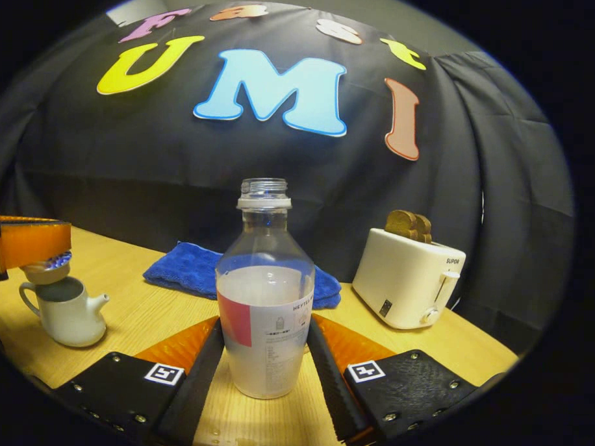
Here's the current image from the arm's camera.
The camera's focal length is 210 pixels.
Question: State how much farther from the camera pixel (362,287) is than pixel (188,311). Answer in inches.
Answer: around 6.5 inches

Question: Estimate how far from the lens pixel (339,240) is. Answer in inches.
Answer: around 18.9 inches

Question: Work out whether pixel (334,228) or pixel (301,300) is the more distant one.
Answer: pixel (334,228)

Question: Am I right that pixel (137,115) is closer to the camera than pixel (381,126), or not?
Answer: yes

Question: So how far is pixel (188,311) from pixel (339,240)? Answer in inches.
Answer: around 14.3 inches

